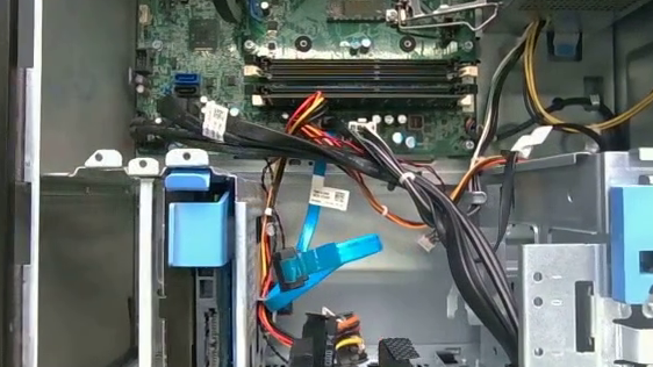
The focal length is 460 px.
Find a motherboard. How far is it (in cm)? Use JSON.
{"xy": [277, 0], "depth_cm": 33.2}
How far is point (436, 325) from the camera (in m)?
0.343
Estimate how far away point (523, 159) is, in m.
0.254
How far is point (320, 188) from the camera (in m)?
0.287
